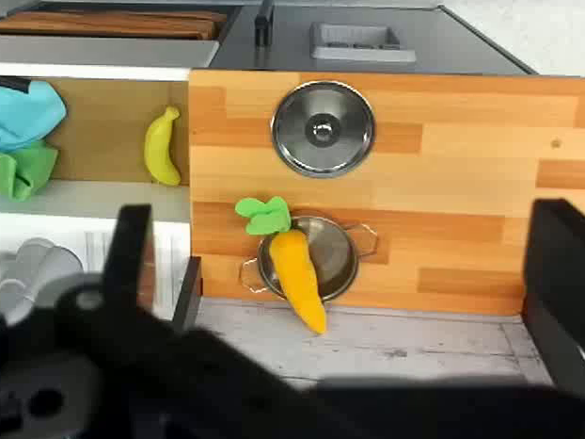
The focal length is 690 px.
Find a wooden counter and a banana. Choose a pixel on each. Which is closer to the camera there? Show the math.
Wooden counter: pixel (452, 178), depth ≈ 65.0 cm
Banana: pixel (161, 147), depth ≈ 75.6 cm
Comparison: 65.0 < 75.6
Closer to the camera: wooden counter
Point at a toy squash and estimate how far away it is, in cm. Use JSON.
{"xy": [297, 272], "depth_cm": 65.0}
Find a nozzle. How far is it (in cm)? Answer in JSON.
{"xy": [24, 275], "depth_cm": 69.1}
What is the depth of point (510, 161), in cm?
63.7
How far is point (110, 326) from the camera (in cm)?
10.7
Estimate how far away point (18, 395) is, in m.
0.11
